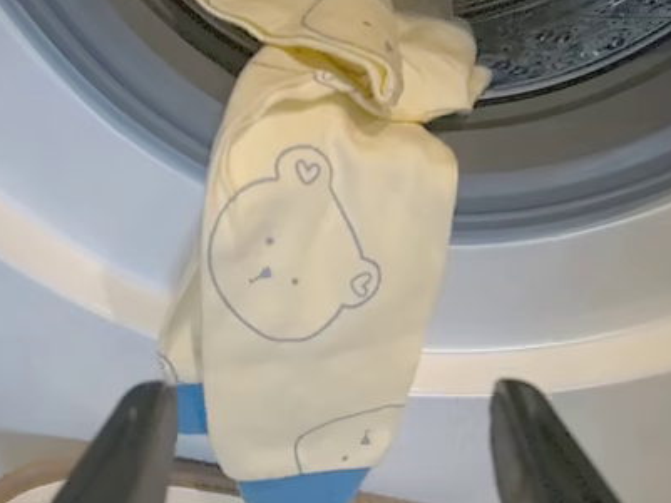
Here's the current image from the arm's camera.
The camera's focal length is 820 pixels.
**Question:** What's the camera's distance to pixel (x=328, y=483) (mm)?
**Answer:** 379 millimeters

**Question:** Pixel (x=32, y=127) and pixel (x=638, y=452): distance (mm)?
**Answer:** 301 millimeters

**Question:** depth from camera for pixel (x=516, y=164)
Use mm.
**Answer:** 311 millimeters

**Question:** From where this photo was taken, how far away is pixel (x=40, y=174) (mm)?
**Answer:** 316 millimeters

